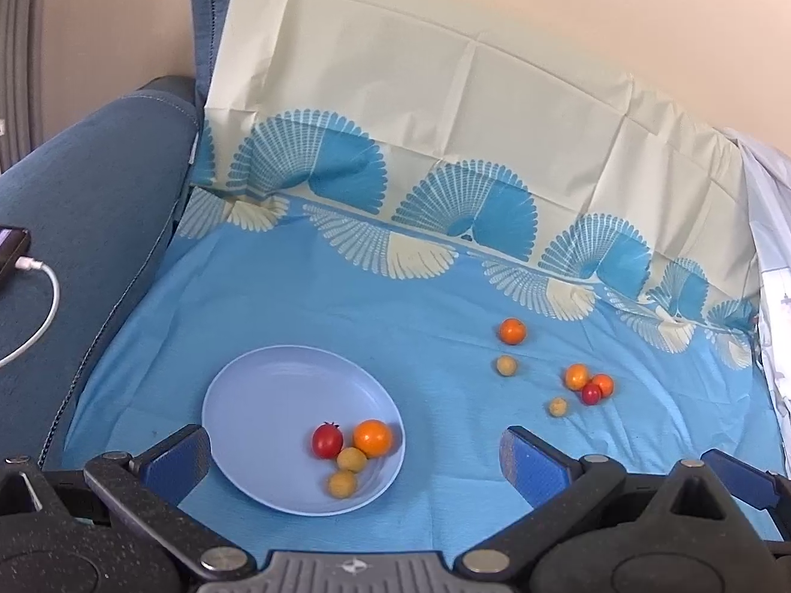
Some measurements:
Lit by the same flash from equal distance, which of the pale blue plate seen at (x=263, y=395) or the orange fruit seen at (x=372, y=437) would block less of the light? the orange fruit
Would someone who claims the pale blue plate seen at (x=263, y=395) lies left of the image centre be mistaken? no
